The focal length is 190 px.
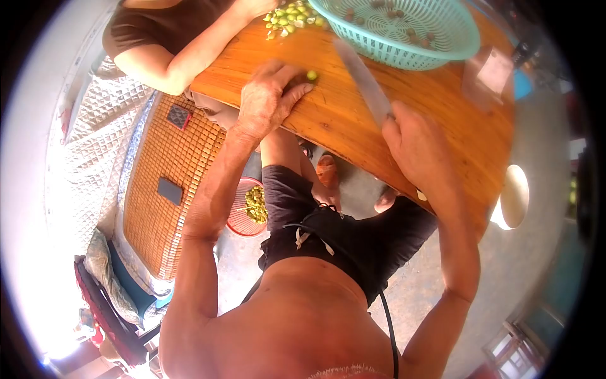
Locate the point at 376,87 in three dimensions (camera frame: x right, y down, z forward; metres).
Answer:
(0.109, -0.146, 0.215)

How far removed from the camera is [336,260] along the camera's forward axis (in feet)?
1.40

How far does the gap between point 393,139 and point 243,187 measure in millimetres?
855

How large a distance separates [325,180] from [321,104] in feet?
2.04

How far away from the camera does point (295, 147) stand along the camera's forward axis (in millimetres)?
577

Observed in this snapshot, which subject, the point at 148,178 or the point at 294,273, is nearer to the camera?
the point at 294,273

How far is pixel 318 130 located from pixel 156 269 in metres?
0.99

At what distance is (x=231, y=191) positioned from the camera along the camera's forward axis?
0.32m

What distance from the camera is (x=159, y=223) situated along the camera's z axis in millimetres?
705

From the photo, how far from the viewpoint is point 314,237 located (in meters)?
0.47

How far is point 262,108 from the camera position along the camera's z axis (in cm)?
24.9

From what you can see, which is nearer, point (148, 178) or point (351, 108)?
point (351, 108)

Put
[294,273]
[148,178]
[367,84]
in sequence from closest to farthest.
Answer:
[367,84] < [294,273] < [148,178]

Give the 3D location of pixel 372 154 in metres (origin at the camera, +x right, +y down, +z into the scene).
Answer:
(0.114, -0.061, 0.265)

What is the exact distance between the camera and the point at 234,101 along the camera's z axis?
0.32 meters

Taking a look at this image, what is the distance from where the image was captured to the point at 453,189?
0.17 meters

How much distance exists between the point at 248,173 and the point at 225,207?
2.484ft

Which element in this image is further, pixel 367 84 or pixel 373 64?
pixel 373 64

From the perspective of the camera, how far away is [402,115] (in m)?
0.19

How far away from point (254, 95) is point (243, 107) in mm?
30

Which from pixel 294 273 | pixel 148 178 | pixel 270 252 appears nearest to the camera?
pixel 294 273

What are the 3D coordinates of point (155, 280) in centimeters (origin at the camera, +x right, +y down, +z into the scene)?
(-75.8, 45.8, 76.6)

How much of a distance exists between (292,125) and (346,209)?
2.226 feet
